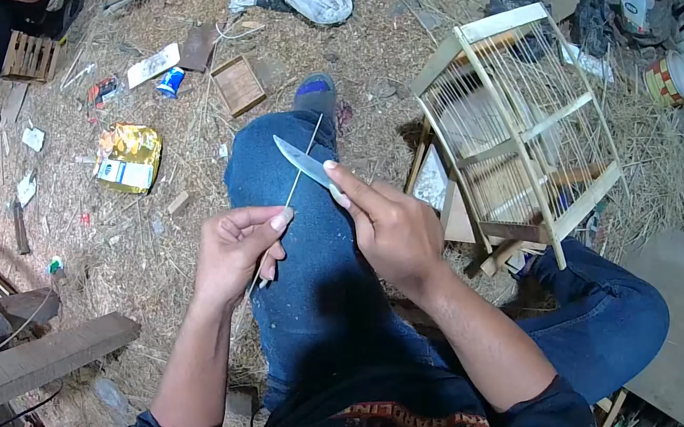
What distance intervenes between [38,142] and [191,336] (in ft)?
4.489

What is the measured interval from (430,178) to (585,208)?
0.319m

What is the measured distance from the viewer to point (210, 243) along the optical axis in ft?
1.014

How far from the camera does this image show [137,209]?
2.915ft

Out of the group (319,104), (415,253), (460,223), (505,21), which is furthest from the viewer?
(319,104)

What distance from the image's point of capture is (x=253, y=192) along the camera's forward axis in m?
0.348

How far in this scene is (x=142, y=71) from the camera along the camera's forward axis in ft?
2.873

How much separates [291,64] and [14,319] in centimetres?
121.8

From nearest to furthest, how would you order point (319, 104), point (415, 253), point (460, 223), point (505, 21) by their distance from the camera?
point (415, 253)
point (505, 21)
point (460, 223)
point (319, 104)

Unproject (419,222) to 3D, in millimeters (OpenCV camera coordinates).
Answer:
(77, 8, 317)

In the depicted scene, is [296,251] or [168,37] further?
[168,37]

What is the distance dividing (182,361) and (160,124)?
0.833 m

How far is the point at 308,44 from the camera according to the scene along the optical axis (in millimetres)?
837

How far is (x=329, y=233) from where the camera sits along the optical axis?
37.6 centimetres

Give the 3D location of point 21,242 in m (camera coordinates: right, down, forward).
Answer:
(-1.384, 0.129, 0.898)

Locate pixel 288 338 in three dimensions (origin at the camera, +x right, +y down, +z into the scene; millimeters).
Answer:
(-68, 164, 403)

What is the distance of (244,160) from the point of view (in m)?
0.353

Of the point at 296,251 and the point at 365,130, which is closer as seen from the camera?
the point at 296,251

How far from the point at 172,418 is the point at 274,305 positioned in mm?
197

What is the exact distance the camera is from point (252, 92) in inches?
33.44

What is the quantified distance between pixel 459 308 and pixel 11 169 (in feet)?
6.020

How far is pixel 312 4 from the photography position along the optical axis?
2.574 feet
